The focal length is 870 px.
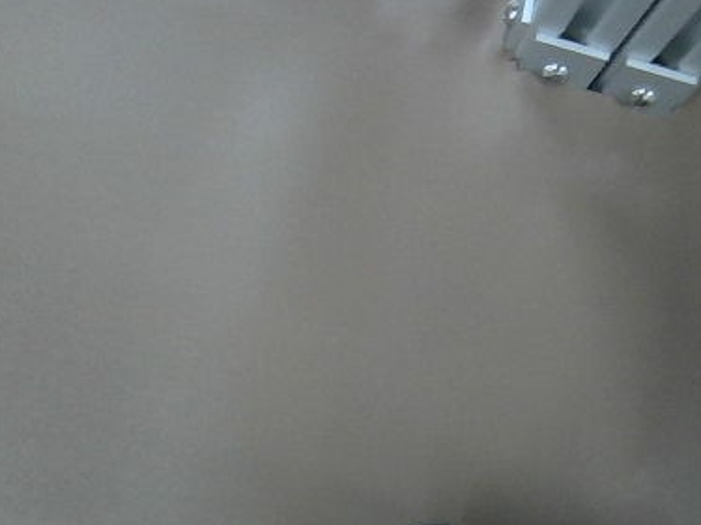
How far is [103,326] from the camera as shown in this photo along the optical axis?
27.0 centimetres

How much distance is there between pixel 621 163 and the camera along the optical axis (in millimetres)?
311

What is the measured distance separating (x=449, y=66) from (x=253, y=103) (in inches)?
2.81

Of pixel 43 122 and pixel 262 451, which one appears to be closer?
pixel 262 451

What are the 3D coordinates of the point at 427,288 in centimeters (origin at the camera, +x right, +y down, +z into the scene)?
(2.5, 0.9, 28.7)

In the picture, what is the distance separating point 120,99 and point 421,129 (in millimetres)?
102

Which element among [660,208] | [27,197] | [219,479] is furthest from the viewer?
[660,208]

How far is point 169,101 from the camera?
0.298 m

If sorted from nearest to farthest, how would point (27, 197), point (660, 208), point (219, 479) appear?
1. point (219, 479)
2. point (27, 197)
3. point (660, 208)

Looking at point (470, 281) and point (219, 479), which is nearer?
point (219, 479)

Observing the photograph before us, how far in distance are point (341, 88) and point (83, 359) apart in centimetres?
12.6

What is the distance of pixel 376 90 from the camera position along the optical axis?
308 millimetres

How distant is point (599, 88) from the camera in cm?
31.6

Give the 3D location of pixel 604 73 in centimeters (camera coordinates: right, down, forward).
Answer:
(8.9, -6.6, 30.9)

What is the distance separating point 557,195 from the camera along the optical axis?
304 millimetres

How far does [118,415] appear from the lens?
26.2cm

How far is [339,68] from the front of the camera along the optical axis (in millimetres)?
310

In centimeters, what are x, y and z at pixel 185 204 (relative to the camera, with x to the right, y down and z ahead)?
(-5.3, -1.9, 28.7)

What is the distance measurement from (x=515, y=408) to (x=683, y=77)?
127 millimetres

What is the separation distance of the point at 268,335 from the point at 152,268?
42 mm

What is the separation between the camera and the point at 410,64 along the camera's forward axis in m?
0.313

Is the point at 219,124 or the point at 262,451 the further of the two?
the point at 219,124

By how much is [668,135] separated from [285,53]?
0.462ft
